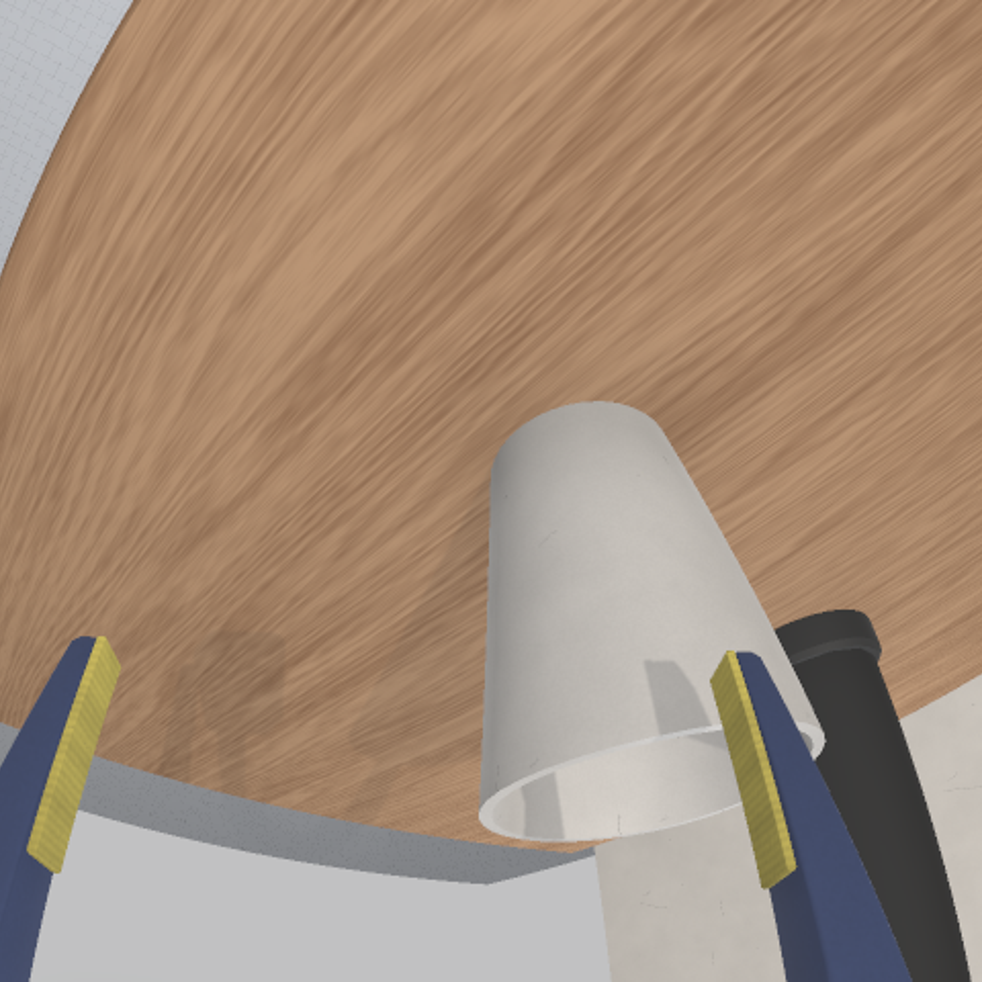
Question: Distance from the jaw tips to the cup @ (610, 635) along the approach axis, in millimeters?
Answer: 22 millimeters in the pointing direction.

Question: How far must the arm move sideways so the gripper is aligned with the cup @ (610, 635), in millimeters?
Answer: 39 millimeters to the right to line up with the cup @ (610, 635).

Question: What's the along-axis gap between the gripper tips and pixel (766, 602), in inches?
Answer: About 4.9 inches.

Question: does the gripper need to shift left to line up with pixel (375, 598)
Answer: yes

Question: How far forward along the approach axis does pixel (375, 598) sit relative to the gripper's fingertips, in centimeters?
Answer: Something like 11.3 centimeters.

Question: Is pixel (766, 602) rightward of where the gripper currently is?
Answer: yes

